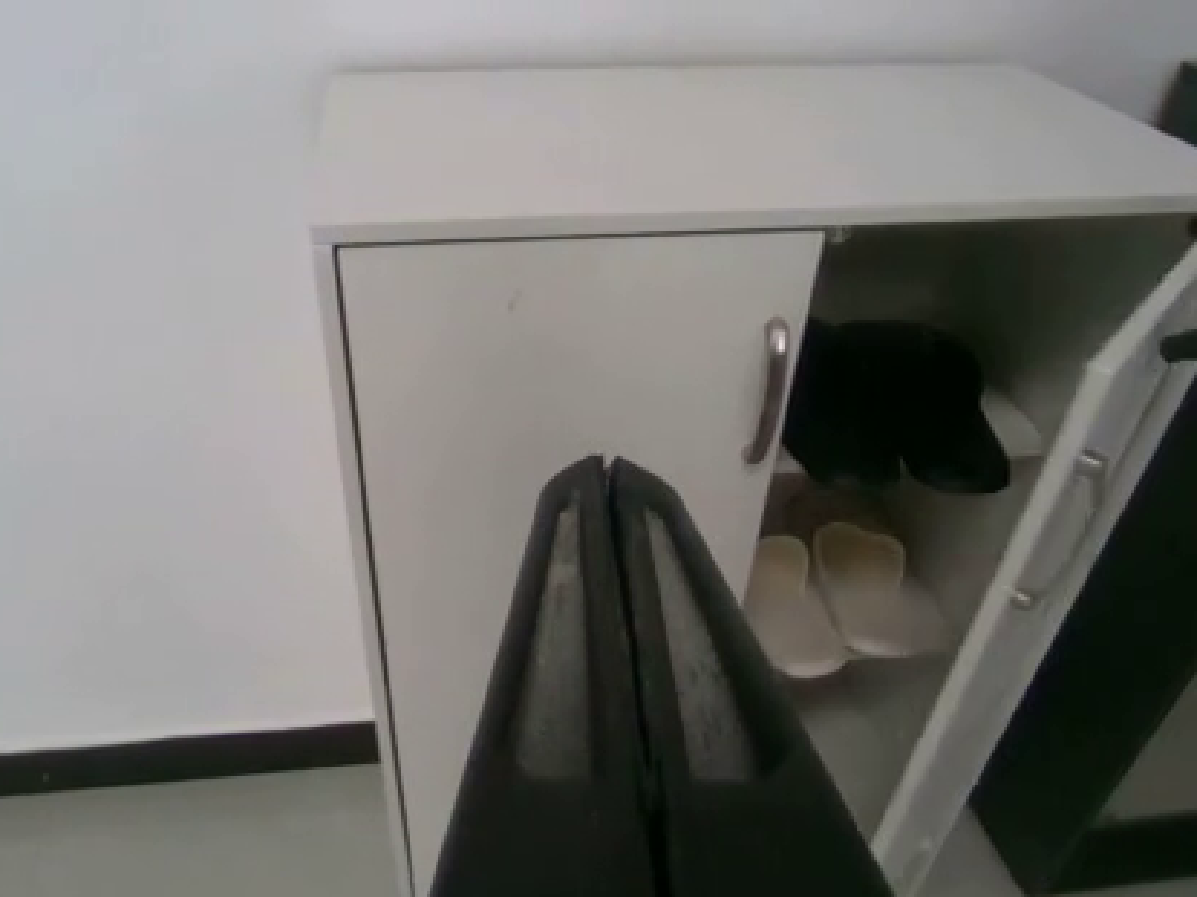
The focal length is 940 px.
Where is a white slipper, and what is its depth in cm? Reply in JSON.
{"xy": [884, 610], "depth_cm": 86.1}
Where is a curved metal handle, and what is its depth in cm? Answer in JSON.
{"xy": [774, 330], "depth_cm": 55.7}
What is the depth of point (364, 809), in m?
1.105
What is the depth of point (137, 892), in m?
1.023
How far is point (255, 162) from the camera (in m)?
0.725
